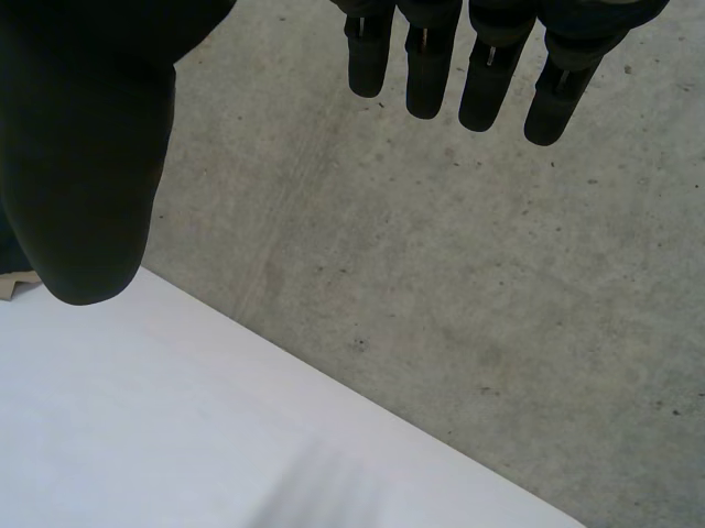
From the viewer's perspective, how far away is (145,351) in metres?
0.539

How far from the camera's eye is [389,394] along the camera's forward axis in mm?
694

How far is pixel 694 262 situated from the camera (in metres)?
0.572

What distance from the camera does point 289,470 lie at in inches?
17.88

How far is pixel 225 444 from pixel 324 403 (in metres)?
0.200

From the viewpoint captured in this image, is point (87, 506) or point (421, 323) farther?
point (421, 323)

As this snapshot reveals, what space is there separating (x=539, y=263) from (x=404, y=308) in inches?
8.15

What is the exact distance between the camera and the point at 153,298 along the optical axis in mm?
691

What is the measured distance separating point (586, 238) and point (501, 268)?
0.121 meters

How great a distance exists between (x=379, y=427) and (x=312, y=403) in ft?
0.349

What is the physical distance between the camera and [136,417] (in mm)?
426

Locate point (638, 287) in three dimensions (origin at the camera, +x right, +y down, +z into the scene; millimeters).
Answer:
(398, 37, 592)

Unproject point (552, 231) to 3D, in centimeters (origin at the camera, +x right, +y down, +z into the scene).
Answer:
(29.0, -4.1, 61.5)

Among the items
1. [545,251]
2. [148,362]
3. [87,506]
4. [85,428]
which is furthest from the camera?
[545,251]

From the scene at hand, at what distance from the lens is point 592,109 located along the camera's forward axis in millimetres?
592

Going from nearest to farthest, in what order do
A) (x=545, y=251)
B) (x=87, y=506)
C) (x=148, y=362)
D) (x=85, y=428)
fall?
(x=87, y=506), (x=85, y=428), (x=148, y=362), (x=545, y=251)

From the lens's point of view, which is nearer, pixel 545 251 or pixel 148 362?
pixel 148 362

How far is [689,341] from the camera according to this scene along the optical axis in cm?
58.1

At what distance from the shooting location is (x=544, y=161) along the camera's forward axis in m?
0.611

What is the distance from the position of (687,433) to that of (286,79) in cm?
78.3

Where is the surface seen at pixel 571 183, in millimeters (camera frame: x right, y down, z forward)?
(311, -108, 604)

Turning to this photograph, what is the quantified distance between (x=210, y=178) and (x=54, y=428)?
1.554ft

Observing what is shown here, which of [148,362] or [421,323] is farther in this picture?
[421,323]
